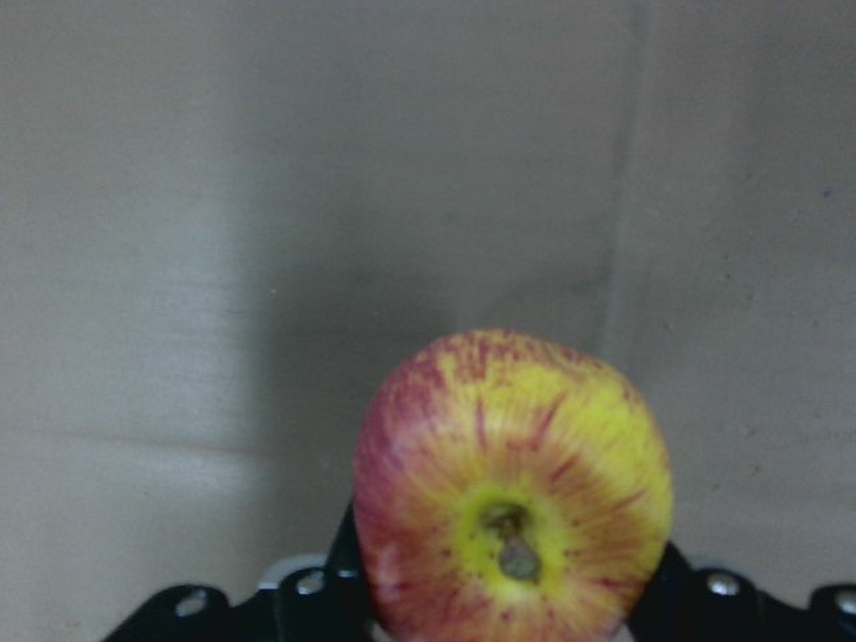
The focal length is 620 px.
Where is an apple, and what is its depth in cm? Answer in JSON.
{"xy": [512, 478], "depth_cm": 11.3}
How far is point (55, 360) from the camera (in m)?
0.20
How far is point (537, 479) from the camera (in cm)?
11.3
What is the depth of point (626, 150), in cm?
17.9
